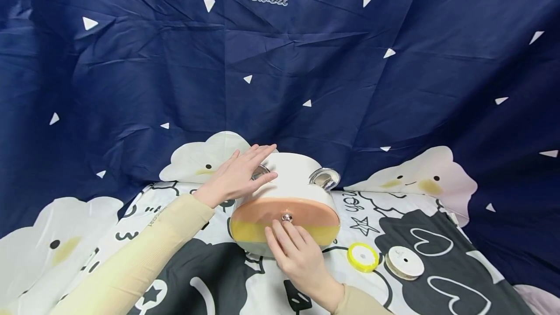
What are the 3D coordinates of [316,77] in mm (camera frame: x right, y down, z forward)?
(103, -221, 522)

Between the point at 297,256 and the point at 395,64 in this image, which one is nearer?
the point at 297,256

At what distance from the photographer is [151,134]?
60.8 centimetres

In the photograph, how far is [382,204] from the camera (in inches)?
28.21

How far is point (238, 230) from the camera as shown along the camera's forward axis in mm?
450

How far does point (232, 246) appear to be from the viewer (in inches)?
22.09

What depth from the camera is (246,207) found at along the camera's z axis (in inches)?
15.72

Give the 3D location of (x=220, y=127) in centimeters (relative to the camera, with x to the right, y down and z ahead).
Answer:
(-15.6, -9.4, 59.6)

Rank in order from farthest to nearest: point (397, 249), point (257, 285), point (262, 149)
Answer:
point (397, 249) > point (257, 285) > point (262, 149)

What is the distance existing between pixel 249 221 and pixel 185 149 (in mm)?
361

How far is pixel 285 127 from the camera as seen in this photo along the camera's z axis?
0.612 m

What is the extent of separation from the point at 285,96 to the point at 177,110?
0.298 meters

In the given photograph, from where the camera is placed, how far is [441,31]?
437 mm

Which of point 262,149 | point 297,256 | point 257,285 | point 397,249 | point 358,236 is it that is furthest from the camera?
point 358,236

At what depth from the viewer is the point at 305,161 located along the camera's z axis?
50.3cm

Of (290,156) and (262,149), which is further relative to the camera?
(290,156)

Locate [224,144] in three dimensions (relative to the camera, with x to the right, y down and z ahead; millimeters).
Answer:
(-150, -41, 625)

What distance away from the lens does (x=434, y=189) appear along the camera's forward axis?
2.361 ft

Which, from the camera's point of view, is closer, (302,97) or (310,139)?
(302,97)

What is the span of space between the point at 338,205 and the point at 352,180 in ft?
0.349

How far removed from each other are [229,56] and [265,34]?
0.097m

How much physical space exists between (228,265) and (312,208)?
0.967 ft

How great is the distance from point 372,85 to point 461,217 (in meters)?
0.517
